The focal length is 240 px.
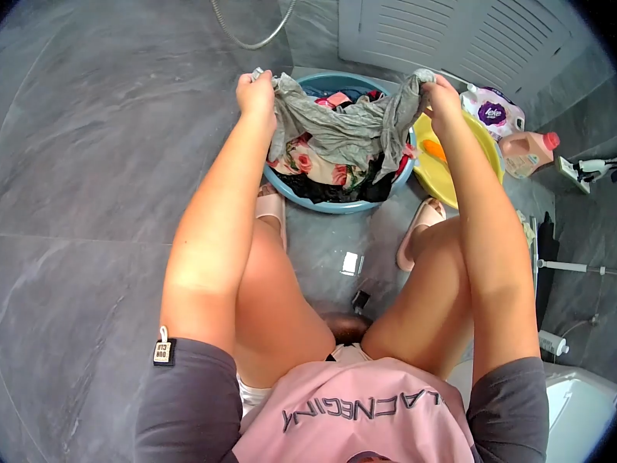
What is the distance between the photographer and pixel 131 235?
288 mm

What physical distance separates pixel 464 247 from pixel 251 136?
0.309 meters

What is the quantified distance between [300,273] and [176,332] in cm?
63.4

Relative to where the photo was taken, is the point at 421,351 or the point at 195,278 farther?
the point at 421,351

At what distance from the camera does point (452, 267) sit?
28.6 centimetres

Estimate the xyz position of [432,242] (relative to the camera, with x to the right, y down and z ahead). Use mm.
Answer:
(209, 17, 361)

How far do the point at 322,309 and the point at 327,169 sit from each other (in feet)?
1.438

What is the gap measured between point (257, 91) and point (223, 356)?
0.335m

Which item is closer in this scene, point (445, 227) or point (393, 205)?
point (445, 227)

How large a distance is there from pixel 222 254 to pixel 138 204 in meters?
0.189

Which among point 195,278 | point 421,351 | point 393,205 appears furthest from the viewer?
point 393,205

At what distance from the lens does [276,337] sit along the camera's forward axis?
33.5 cm

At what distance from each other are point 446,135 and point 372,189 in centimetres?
31.8

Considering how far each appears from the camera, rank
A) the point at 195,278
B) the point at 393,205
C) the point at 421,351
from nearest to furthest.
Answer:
the point at 195,278 < the point at 421,351 < the point at 393,205

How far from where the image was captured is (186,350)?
0.180 metres

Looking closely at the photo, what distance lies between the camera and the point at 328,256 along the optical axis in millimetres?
795

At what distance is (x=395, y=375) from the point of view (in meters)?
0.246

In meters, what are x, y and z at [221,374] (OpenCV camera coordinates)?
(-0.082, 0.137, 0.188)

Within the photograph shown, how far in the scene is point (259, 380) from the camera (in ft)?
1.168

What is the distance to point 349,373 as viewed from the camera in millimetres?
269

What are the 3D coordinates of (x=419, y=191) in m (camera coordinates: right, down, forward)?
(0.413, -0.152, 0.810)

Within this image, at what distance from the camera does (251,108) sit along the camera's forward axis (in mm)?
285

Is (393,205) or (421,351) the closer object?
(421,351)
